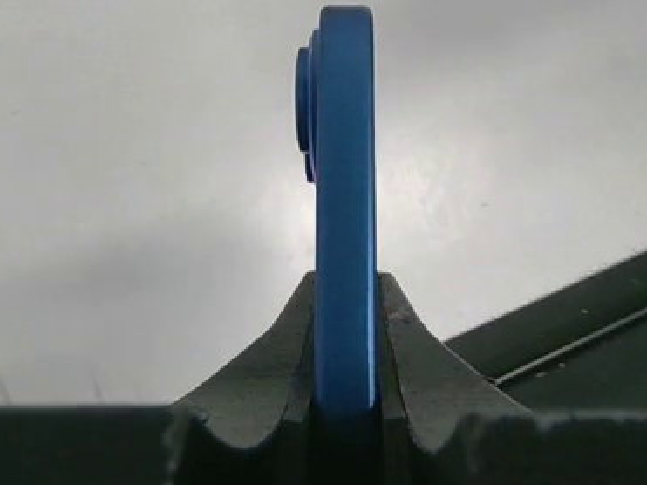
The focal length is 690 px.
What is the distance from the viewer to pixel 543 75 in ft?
1.314

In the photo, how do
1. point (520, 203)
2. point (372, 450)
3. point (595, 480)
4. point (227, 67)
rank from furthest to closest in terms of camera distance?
1. point (520, 203)
2. point (227, 67)
3. point (372, 450)
4. point (595, 480)

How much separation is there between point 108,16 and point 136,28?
0.015 metres

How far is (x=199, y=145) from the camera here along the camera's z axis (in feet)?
1.202

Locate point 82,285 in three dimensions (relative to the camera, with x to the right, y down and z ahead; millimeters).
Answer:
(-122, 21, 356)

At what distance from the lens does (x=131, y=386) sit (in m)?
0.358

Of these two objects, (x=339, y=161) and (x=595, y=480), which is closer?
(x=595, y=480)

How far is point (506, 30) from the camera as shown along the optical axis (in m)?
0.397

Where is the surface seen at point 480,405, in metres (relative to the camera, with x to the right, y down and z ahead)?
(0.018, 0.018, 0.077)

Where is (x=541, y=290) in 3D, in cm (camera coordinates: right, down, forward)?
(12.8, 2.8, 39.7)

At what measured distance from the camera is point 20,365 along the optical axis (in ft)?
1.149

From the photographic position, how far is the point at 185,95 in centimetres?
36.6

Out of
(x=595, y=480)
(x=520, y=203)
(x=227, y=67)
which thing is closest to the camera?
(x=595, y=480)

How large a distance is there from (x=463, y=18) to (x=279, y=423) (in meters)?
0.365

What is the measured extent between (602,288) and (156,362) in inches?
10.22

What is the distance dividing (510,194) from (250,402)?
0.340 meters

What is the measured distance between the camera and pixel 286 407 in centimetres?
7.8

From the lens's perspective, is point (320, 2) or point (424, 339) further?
point (320, 2)

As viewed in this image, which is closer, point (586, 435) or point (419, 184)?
point (586, 435)

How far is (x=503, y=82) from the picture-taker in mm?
396

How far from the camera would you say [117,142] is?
36.0 centimetres

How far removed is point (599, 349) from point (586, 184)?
9.9cm

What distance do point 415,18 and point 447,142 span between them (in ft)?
0.243
